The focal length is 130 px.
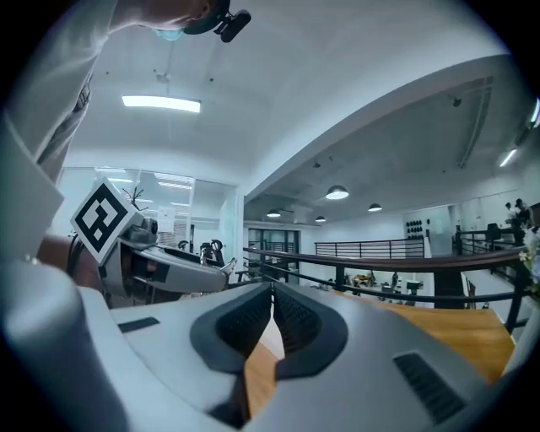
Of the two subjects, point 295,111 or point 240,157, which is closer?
point 295,111

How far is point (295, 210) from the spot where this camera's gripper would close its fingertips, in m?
5.580

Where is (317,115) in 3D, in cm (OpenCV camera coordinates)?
(50.6, -116.5, 116.1)

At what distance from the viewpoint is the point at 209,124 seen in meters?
2.173

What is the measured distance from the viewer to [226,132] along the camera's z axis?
8.036 feet

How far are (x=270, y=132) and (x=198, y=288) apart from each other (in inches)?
101.71

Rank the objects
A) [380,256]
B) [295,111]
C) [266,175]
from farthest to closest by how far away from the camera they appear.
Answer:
[380,256] → [266,175] → [295,111]

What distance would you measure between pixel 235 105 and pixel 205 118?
2.352 ft

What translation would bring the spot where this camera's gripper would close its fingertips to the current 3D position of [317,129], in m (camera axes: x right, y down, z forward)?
(0.491, -1.012, 1.063)

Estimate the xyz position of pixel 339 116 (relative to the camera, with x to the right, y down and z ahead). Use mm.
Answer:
(633, -971, 931)

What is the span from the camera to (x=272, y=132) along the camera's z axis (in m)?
2.036

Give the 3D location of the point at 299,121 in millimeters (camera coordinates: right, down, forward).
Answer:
(346, -1273, 1427)

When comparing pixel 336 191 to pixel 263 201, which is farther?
pixel 263 201

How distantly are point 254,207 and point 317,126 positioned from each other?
4644 millimetres

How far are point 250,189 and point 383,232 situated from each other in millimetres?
5835

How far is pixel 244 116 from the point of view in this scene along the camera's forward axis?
83.65 inches

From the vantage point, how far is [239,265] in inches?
102.94

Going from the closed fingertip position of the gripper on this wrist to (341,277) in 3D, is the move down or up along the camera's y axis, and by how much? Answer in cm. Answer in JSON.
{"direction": "down", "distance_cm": 42.1}

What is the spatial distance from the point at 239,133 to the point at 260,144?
0.652 m

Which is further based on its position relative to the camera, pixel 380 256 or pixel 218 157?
pixel 380 256

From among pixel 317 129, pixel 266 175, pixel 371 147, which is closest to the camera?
pixel 317 129

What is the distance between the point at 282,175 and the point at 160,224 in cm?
239.2

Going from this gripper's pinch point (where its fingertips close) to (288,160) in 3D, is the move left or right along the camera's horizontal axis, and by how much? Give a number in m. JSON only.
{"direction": "right", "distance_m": 0.222}

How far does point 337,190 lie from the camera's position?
264.1cm

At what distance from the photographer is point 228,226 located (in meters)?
2.857

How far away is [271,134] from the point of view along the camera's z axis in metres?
2.062

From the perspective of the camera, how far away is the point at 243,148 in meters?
2.838
